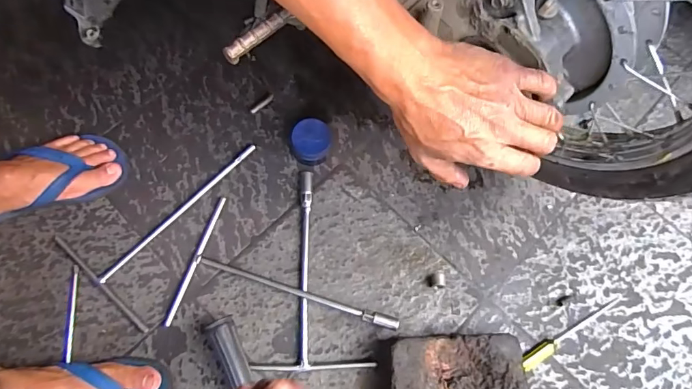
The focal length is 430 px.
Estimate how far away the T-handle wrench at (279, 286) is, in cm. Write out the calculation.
Edge pixels: (163, 320), (400, 323)
True span across the view ≈ 33.5 cm
Span in the image = √((400 − 163)² + (323 − 320)²) = 237 px
Distance from the camera = focal length × true span / span in the image = 430 × 33.5 / 237 = 60.8 cm
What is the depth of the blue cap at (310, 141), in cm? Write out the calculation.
Edge pixels: (311, 118), (311, 165)
True span across the view ≈ 7.4 cm
Span in the image = 165 − 118 = 47 px
Distance from the camera = focal length × true span / span in the image = 430 × 7.4 / 47 = 67.7 cm
